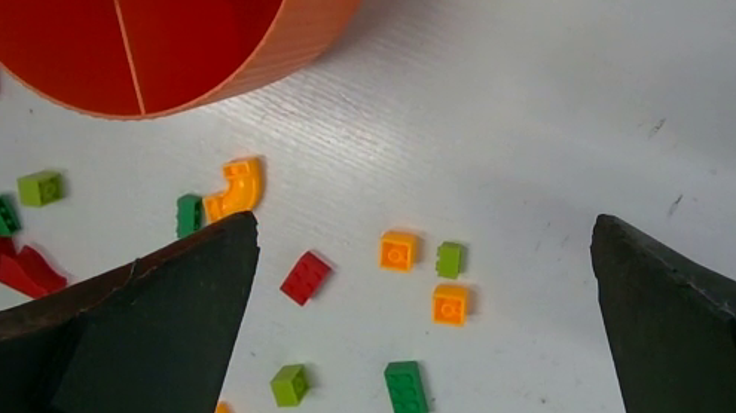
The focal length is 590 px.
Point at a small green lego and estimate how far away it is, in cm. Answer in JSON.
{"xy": [290, 384], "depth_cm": 31.3}
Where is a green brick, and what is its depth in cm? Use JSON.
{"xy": [403, 376], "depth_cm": 30.1}
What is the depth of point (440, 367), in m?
0.31
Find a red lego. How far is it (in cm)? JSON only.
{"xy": [310, 269], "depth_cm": 30.0}
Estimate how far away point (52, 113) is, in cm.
32.1
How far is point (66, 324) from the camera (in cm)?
7.8
